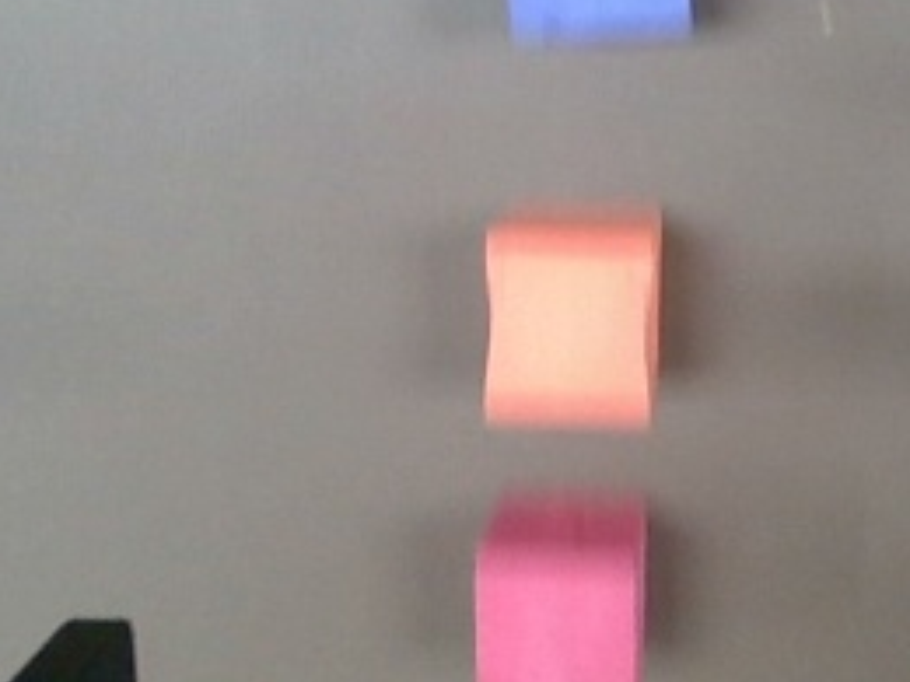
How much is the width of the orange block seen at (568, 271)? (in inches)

2.5

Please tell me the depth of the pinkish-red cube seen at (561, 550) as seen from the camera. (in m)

0.505

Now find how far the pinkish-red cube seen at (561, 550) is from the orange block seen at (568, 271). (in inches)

4.1

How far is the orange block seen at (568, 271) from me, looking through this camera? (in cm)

51.3

